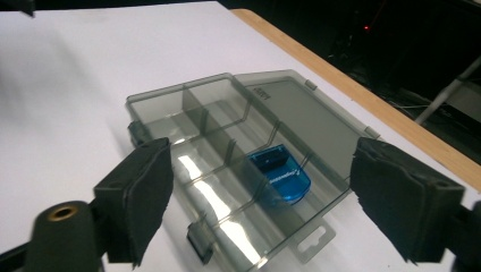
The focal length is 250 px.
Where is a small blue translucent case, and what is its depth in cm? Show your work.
Pixel: (272, 160)
Endpoints: (264, 150), (303, 195)
Span in pixels = √((303 - 264)² + (195 - 150)²) = 60 px
True span ≈ 6.0 cm
Distance from the camera = focal length · true span / span in pixels = 250 · 6.0 / 60 = 25.0 cm
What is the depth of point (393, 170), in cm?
7.2
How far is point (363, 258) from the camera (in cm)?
22.5
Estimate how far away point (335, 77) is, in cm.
48.5
